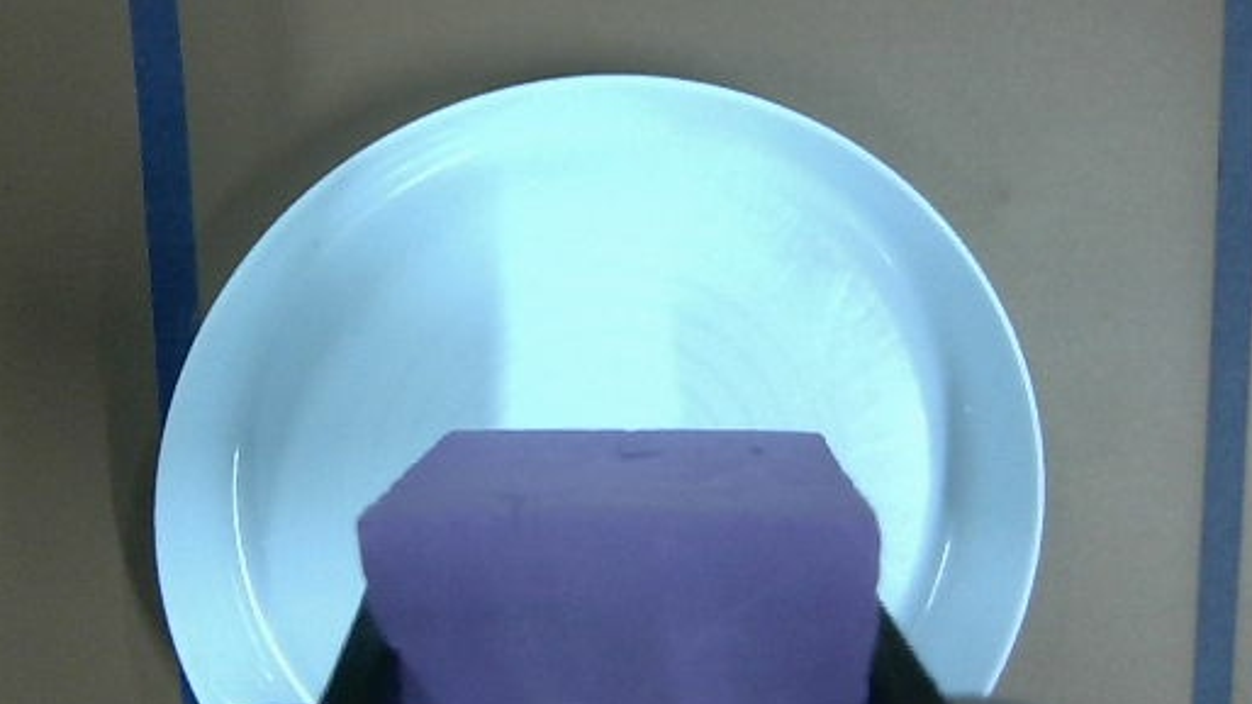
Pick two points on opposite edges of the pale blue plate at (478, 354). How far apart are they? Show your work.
Actual size ≈ 18.1 cm
Opposite edges: (172, 409), (1029, 376)
Size in the image = sqrt((1029 - 172)^2 + (409 - 376)^2) = 858 px
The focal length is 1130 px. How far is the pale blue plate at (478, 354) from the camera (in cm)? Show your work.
Distance from the camera = focal length * actual size / size in the image = 1130 * 18.1 / 858 = 23.8 cm
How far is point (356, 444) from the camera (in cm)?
24.2
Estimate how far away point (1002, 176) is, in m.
0.250
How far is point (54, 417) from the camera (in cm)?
24.1
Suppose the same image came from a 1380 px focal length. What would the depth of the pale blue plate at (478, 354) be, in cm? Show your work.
Distance from the camera = focal length * actual size / size in the image = 1380 * 18.1 / 858 = 29.1 cm
